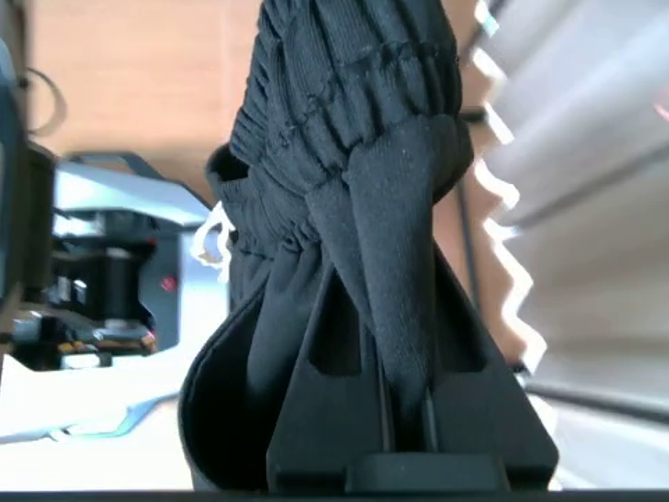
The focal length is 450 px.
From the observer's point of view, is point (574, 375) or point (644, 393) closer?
point (644, 393)

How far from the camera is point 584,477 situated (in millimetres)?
965

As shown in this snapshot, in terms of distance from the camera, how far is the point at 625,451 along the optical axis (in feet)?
2.953

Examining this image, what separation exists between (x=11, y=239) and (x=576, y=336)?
3.629 feet

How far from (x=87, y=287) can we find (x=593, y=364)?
1104 mm

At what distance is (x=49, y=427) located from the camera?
91.6 cm

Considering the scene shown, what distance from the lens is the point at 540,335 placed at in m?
1.207

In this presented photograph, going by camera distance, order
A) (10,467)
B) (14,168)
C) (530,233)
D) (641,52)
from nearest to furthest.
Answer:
(14,168) < (641,52) < (10,467) < (530,233)

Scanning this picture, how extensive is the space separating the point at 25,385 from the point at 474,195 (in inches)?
47.26

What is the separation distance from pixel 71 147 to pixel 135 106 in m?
0.194

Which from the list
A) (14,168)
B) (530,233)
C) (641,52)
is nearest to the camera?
(14,168)

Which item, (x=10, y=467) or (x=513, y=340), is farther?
(x=513, y=340)

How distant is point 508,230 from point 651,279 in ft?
1.569

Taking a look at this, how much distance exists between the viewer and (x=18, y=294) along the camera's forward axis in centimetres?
40.7

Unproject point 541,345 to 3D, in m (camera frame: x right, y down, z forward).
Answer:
(0.575, 0.261, 1.218)

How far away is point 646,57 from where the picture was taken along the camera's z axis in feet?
2.428

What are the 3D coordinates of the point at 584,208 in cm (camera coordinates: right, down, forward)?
(50.9, -8.7, 88.9)

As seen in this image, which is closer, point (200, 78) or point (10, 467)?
point (10, 467)

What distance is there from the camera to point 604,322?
3.042ft

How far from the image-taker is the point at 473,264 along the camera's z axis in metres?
1.284

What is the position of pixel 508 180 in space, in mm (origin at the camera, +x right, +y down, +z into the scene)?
(504, -204, 1279)

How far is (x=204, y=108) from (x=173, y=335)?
0.650m

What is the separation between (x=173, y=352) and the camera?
93.8 cm
